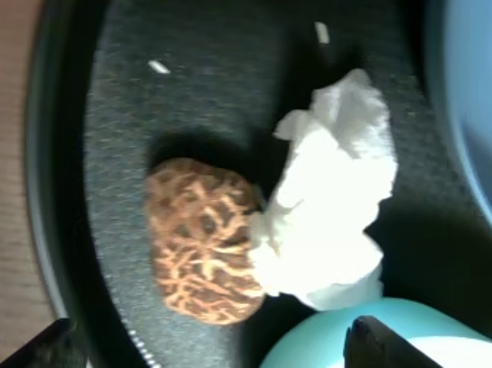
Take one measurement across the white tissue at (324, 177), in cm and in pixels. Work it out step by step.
Physical span ≈ 7.4 cm
Edge pixels: (309, 305), (337, 81)
Span in the image = √((337 - 309)² + (305 - 81)²) = 226 px
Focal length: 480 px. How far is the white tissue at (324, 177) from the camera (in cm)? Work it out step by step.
Distance from the camera = focal length × physical span / span in the image = 480 × 7.4 / 226 = 15.7 cm
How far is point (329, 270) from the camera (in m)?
0.154
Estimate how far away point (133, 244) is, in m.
0.178
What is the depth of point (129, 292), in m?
0.184
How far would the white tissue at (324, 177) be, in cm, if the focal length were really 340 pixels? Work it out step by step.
Distance from the camera = focal length × physical span / span in the image = 340 × 7.4 / 226 = 11.1 cm
